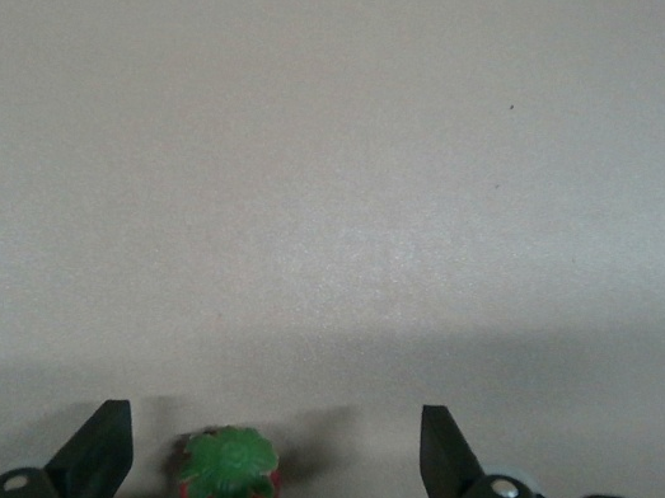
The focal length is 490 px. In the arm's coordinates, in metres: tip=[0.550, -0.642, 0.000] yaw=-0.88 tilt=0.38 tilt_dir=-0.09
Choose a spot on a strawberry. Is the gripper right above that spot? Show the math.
Strawberry: pixel (229, 475)
Where the gripper would land: (274, 430)
Error right in the image ≈ -0.018 m
Error up in the image ≈ -0.009 m
Image right, in the arm's axes = (cos(yaw), sin(yaw)) = (cos(-0.88), sin(-0.88)) = (0.637, -0.771)
Image up, in the arm's axes = (-sin(yaw), cos(yaw)) = (0.771, 0.637)
Move = error right · image right + error up · image up = -0.018 · (0.637, -0.771) + (-0.009) · (0.771, 0.637) = (-0.018, 0.008) m
Target = tip + move = (0.550, -0.642) + (-0.018, 0.008) = (0.532, -0.634) m
Length of the move = √((-0.018)² + 0.008²) = 0.01970 m
Lined up (within 0.02 m)? 0.01970 < 0.02, so yes
